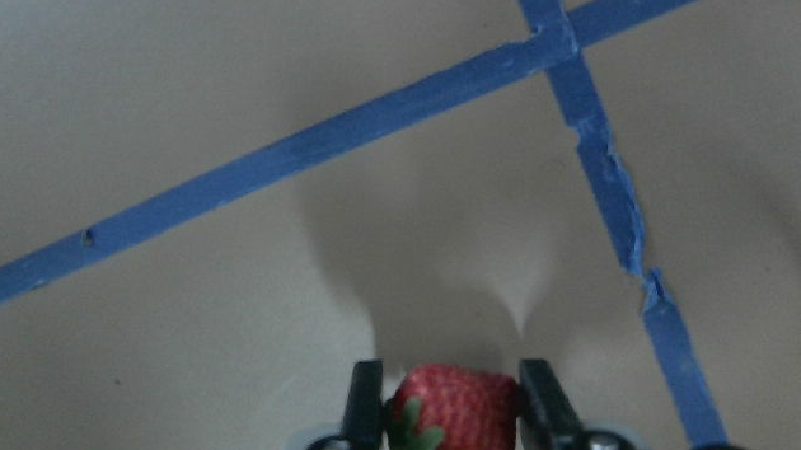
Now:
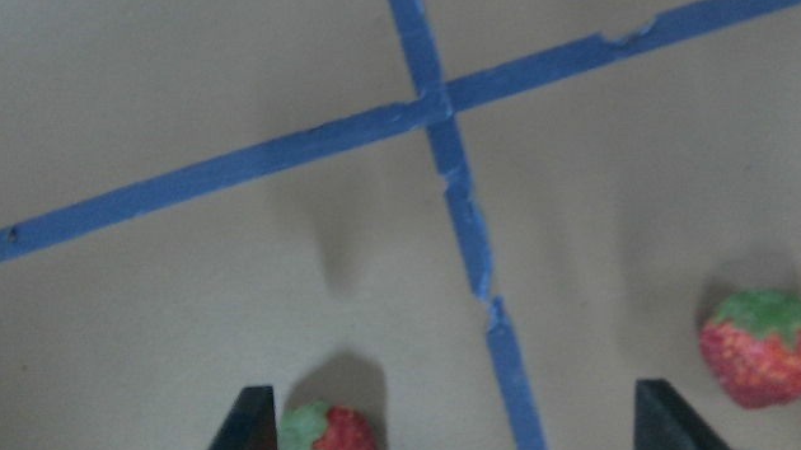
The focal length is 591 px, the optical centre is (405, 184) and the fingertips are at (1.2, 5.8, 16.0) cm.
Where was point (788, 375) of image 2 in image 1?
out of view
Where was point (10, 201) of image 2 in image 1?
[82, 201]
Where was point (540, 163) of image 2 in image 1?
[698, 99]
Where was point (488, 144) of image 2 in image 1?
[628, 82]
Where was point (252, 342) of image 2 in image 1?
[363, 340]
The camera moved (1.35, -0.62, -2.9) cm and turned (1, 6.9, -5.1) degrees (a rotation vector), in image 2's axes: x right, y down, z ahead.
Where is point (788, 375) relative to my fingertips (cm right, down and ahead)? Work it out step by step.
Same point in image 1: out of view, so can't triangulate
Depth by eye ≈ 16.2 cm
Right of the camera = (x − centre x) × depth / focal length = (788 − 405) × 16.2 / 591 = 10.5 cm
Down from the camera = (y − centre y) × depth / focal length = (375 − 184) × 16.2 / 591 = 5.2 cm
From the fingertips = (right, down, depth) − fingertips = (10.5, 5.2, 16.2) − (1.2, 5.8, 16.0) = (9.3, -0.6, 0.2) cm
If I closed now, would that point be between the fingertips? no
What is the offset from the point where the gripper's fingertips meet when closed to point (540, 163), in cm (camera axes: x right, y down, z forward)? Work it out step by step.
Same point in image 1: (698, 99)
Lens distortion: small
With the camera's turn undone = (698, 99) rotated by (-1, -6.9, 5.1) degrees = (619, 135)
Parallax in x = 619 − 540 = 79 px
Pixels from centre = 619 − 405 = 214 px
Depth = (focal length × move right − pixels from centre × move ahead) / parallax = (591 × 1.35 − 214 × (-2.9)) / 79 = (797.85 − (-620.6)) / 79 = 1418.45 / 79 = 18.0 cm
Right of the camera = (x − centre x) × depth / focal length = (540 − 405) × 18.0 / 591 = 4.1 cm
Down from the camera = (y − centre y) × depth / focal length = (163 − 184) × 18.0 / 591 = -0.6 cm
From the fingertips = (right, down, depth) − fingertips = (4.1, -0.6, 18.0) − (1.2, 5.8, 16.0) = (2.9, -6.4, 2.0) cm
If I closed now, would that point be between the fingertips? no
